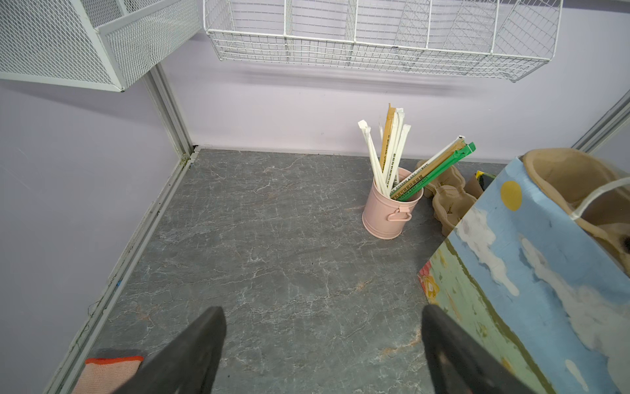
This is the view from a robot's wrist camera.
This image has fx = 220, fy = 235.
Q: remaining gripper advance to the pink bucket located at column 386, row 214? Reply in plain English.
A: The gripper's remaining advance to be level with the pink bucket located at column 386, row 214 is 0.300 m.
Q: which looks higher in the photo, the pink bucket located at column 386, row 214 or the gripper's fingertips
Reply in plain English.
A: In the photo, the pink bucket located at column 386, row 214 appears higher than the gripper's fingertips.
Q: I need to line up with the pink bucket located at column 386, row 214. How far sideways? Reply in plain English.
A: Centering the tool tip on the pink bucket located at column 386, row 214 calls for a sideways translation of 0.133 m right.
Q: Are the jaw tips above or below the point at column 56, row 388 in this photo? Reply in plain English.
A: The jaw tips appear above the point at column 56, row 388 in the photo.
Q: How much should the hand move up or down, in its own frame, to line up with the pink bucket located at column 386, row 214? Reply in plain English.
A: The gripper's vertical error to the pink bucket located at column 386, row 214, expressed in its own frame, is 0.135 m down.
